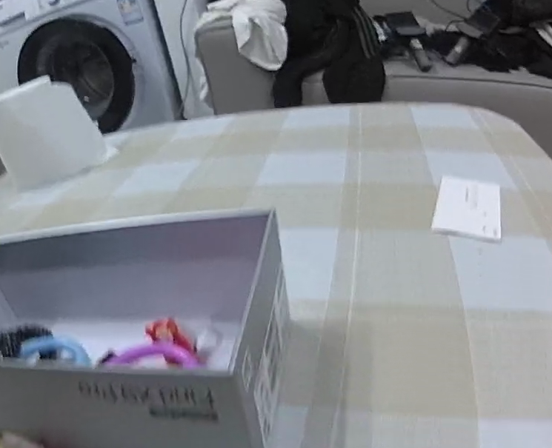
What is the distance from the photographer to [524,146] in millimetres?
416

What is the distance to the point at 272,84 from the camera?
1165 millimetres

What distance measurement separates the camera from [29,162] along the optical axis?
1.566 feet

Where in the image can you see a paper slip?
(468, 207)

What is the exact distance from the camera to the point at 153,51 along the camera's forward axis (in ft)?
4.479

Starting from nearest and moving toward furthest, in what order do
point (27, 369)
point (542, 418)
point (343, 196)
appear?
point (27, 369) → point (542, 418) → point (343, 196)

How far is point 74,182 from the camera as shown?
18.88 inches

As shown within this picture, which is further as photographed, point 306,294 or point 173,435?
point 306,294

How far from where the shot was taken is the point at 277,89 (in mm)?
1165

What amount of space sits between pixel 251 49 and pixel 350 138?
761 millimetres

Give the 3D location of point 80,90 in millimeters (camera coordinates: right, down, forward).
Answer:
(-652, -498, 1460)

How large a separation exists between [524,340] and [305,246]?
5.84 inches

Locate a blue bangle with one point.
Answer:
(57, 346)

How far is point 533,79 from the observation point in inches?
41.96

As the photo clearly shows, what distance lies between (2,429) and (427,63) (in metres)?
1.216

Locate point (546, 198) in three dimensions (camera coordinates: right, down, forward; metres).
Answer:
(0.218, -0.032, 0.323)

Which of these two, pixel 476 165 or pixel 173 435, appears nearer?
pixel 173 435

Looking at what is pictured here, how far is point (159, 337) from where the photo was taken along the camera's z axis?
0.204 m

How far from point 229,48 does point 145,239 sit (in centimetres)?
102.6

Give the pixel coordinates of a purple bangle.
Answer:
[143,352]
